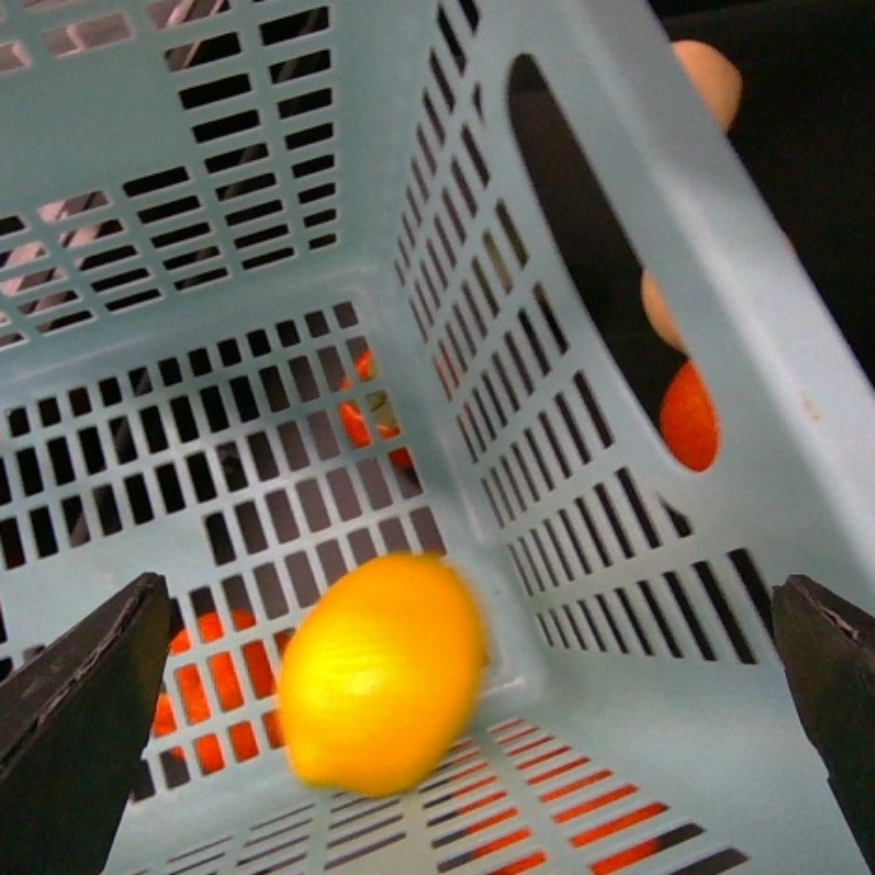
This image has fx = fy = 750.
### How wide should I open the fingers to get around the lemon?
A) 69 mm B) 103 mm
A

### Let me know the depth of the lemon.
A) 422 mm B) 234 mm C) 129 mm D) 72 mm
B

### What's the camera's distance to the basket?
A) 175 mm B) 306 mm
B

